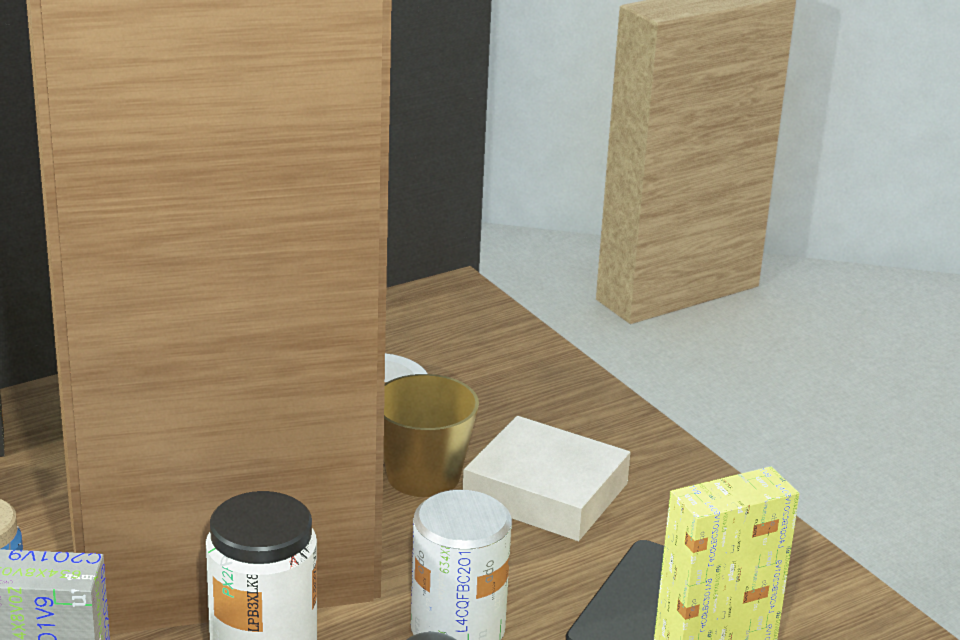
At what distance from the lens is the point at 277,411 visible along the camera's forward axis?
1353 mm

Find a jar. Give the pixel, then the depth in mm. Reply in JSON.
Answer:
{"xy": [262, 569], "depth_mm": 1283}

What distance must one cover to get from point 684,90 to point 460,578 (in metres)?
2.323

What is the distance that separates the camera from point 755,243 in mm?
3867

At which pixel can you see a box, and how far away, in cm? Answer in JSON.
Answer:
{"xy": [549, 476], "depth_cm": 156.4}

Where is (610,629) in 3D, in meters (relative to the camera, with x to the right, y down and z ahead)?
(0.102, 0.242, 1.430)

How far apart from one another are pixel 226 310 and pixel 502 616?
0.325m

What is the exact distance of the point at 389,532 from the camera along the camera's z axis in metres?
1.544

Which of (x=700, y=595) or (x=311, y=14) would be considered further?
(x=700, y=595)

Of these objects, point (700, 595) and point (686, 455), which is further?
point (686, 455)

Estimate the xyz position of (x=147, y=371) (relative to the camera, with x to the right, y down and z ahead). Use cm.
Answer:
(-23.8, 3.7, 130.9)

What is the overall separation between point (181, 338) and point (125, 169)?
138 millimetres

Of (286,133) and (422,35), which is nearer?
(286,133)

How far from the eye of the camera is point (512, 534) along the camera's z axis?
5.080 feet

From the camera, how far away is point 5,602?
46.81 inches

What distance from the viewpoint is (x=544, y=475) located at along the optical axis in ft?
5.136

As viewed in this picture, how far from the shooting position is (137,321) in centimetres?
128.7

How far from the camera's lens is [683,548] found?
1312mm

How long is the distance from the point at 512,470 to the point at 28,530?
409 mm
